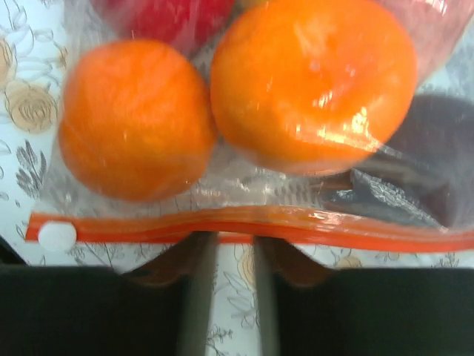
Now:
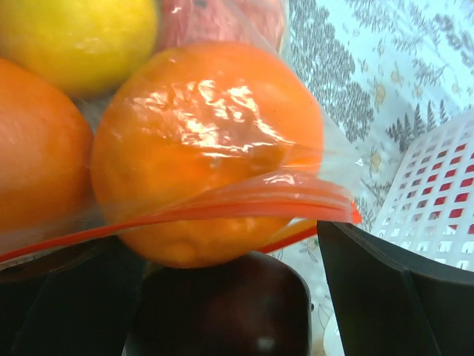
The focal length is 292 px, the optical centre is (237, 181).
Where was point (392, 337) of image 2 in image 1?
on the gripper
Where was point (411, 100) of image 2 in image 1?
out of view
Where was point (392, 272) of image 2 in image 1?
on the gripper
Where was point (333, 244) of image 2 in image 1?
on the gripper
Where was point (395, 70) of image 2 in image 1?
out of view
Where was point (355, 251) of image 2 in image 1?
on the gripper
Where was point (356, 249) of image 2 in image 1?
on the gripper
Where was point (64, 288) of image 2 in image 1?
on the gripper
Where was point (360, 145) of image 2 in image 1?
out of view
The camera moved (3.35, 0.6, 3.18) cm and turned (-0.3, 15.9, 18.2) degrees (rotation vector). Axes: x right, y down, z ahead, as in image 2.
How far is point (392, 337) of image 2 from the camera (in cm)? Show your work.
In image 1: it moves with the camera, so can't triangulate
Depth by eye ≈ 7.7 cm
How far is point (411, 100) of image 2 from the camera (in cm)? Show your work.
In image 1: out of view, so can't triangulate
Depth by eye ≈ 26.2 cm
